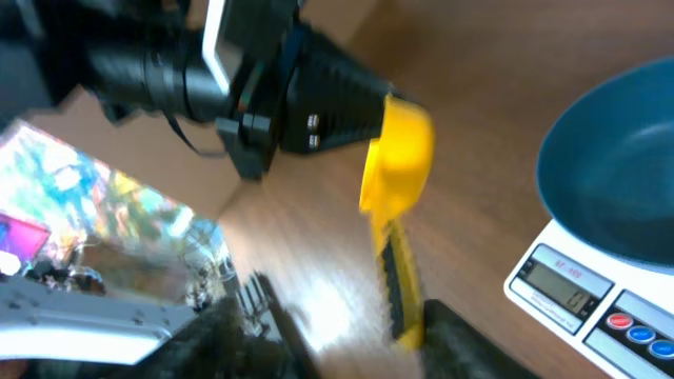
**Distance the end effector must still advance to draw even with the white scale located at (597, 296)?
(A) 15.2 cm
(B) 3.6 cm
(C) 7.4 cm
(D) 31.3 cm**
(A) 15.2 cm

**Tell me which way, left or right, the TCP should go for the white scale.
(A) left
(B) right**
(B) right

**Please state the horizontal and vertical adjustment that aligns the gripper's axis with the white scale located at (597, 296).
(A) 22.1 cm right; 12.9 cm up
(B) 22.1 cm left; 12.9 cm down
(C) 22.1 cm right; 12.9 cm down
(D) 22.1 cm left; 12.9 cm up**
(C) 22.1 cm right; 12.9 cm down

